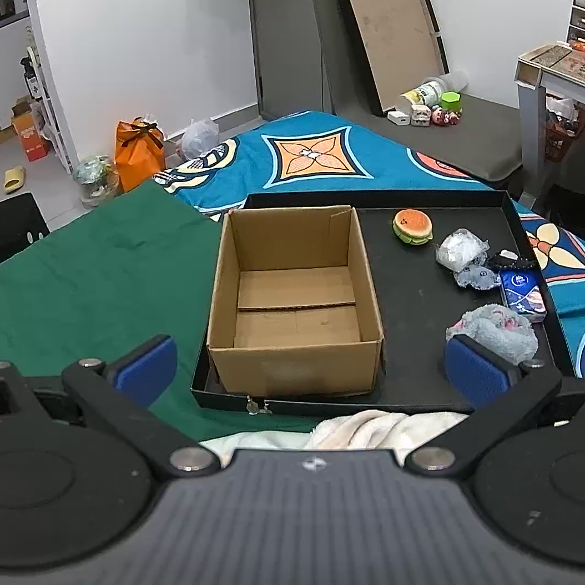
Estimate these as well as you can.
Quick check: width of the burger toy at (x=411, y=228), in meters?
0.057 meters
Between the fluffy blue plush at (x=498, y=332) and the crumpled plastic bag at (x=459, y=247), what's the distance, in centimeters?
15.1 centimeters
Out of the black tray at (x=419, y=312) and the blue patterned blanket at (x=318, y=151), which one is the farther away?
the blue patterned blanket
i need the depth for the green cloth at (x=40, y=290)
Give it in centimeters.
54.3 centimeters
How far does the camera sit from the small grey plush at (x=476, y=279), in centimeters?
49.7 centimeters
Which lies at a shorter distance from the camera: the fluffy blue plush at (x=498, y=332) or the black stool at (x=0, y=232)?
the fluffy blue plush
